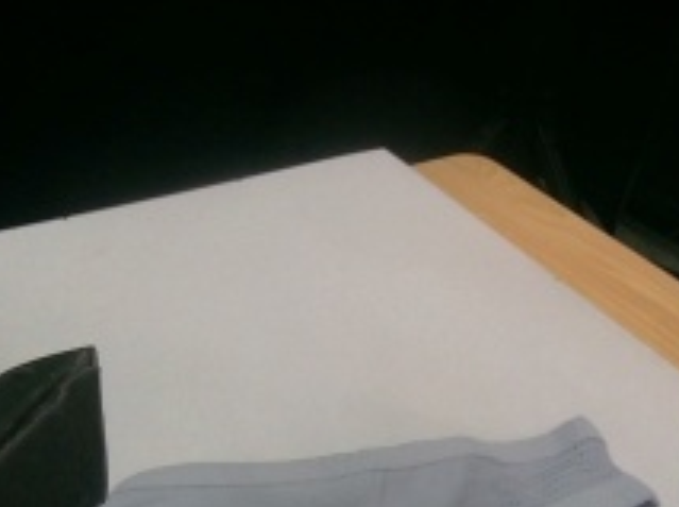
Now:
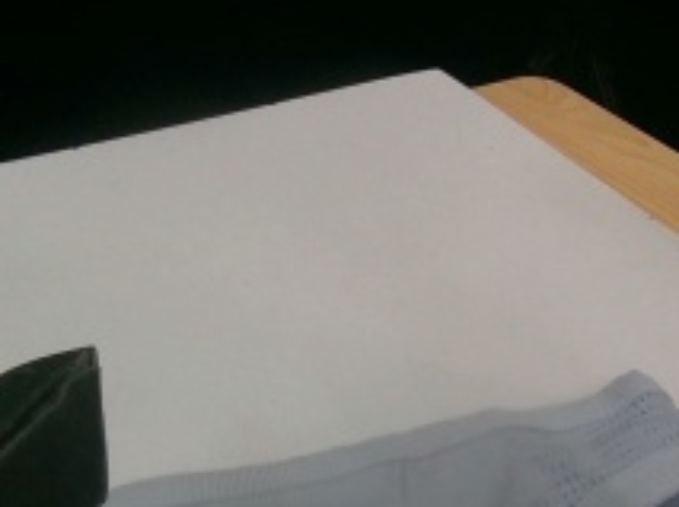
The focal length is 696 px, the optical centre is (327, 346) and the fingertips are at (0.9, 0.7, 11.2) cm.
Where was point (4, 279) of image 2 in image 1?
[5, 332]
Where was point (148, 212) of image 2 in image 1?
[131, 274]
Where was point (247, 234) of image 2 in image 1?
[216, 294]
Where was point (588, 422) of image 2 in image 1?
[537, 458]
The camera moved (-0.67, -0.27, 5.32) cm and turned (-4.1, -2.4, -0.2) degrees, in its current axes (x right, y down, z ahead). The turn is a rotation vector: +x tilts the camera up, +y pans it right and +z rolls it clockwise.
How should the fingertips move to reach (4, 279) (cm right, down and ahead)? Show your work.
Same point in image 1: (5, 332)
Lens distortion: small
Without the rotation = (5, 332) rotated by (4.1, 2.4, 0.2) degrees = (39, 282)
Shift in x = 39 - 4 = 35 px
Pixels from centre = 39 - 327 = -288 px
Depth = (focal length × move right - pixels from centre × move ahead) / shift = (696 × (-0.67) - (-288) × 5.32) / 35 = (-466.32 - (-1532.16)) / 35 = 1065.84 / 35 = 30.5 cm
Right of the camera = (x - centre x) × depth / focal length = (4 - 327) × 30.5 / 696 = -14.2 cm
Down from the camera = (y - centre y) × depth / focal length = (279 - 346) × 30.5 / 696 = -2.9 cm
From the fingertips = (right, down, depth) - fingertips = (-14.2, -2.9, 30.5) - (0.9, 0.7, 11.2) = (-15.1, -3.6, 19.3) cm
Between the fingers? no
